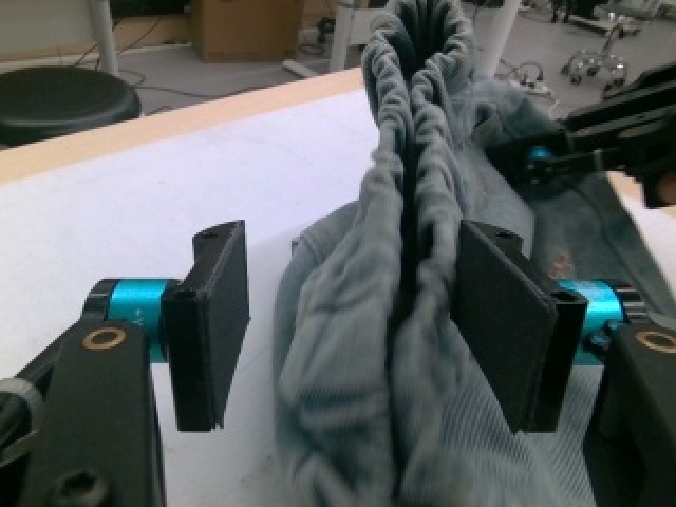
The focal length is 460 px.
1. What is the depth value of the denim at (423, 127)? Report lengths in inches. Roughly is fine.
6 in
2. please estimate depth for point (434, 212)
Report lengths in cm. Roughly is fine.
13 cm
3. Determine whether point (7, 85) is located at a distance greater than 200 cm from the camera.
no
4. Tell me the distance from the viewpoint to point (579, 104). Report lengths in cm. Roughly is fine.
260 cm
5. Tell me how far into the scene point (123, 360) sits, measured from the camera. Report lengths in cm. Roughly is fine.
6 cm
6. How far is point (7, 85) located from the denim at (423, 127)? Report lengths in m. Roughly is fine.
1.03 m
